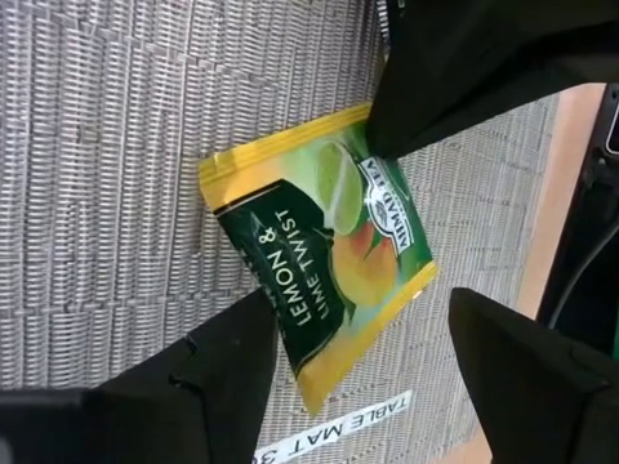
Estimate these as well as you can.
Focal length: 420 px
**Question:** From this vantage point, how far off is pixel column 50, row 205? Give it in metres. Leave out the unit.
**Answer:** 0.079

**Question:** Pixel column 453, row 112 is less than 0.23 m from camera, true? (yes/no)
**Answer:** Yes

**Question:** Along the viewing direction, how far away is pixel column 573, row 219? Give it in metres. Leave out the unit.
**Answer:** 0.277

**Question:** Tell me if pixel column 512, row 233 is beyond 0.1 m from the camera. (yes/no)
**Answer:** Yes

**Question:** what depth is pixel column 268, row 441 at
Give it in metres. Leave out the unit.
**Answer:** 0.126

**Question:** For the log: distance between pixel column 343, row 101 and pixel column 573, row 219? Give it in metres. Leave out the unit.
**Answer:** 0.236

**Question:** How far is pixel column 363, row 425 from me, looking through this camera? Give it in metres. Leave out the unit.
**Answer:** 0.159

**Question:** i need the depth for pixel column 343, row 101
Give it in metres. Leave out the unit.
**Answer:** 0.119

